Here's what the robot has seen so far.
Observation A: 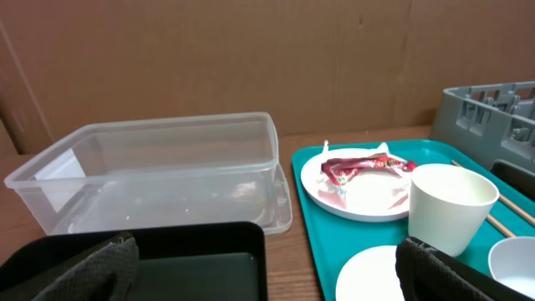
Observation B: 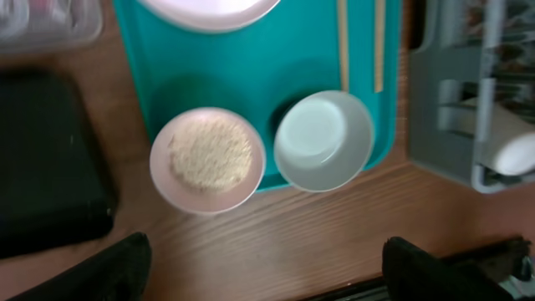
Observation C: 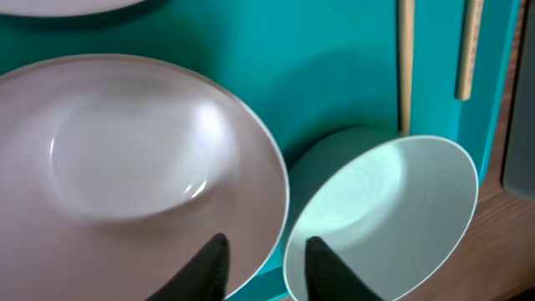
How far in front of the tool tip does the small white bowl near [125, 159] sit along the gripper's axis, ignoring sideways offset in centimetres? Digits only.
4.8
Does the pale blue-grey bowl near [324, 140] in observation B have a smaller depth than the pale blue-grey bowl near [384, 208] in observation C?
No
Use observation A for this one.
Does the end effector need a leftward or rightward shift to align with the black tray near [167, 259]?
left
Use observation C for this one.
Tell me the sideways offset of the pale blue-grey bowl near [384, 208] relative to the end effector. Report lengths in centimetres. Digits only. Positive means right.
8.7
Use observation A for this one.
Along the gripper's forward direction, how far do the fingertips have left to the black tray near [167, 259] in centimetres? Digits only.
16.0
